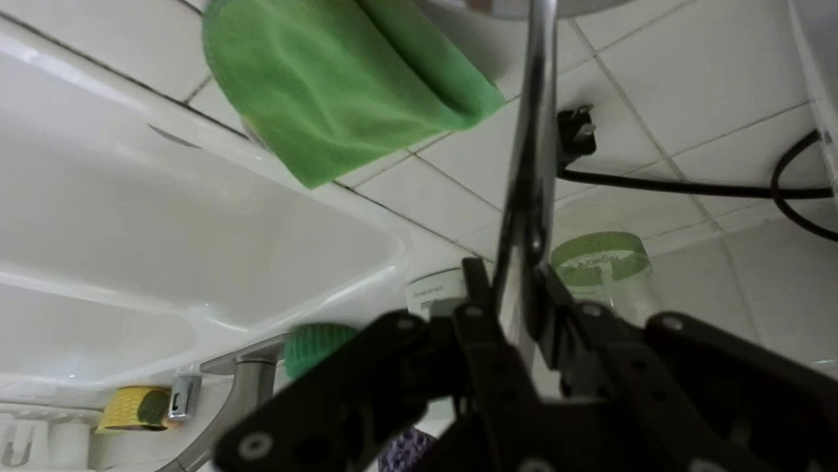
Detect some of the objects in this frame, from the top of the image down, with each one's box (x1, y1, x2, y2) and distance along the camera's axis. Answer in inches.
1. green cloth: [203, 0, 504, 188], 8.0 in
2. white sink: [0, 24, 409, 397], 23.3 in
3. black power cord: [557, 106, 838, 242], 9.8 in
4. white container: [551, 231, 661, 326], 13.2 in
5. white container: [407, 268, 467, 319], 17.8 in
6. metal faucet: [156, 334, 288, 472], 26.1 in
7. white container: [49, 422, 91, 469], 42.2 in

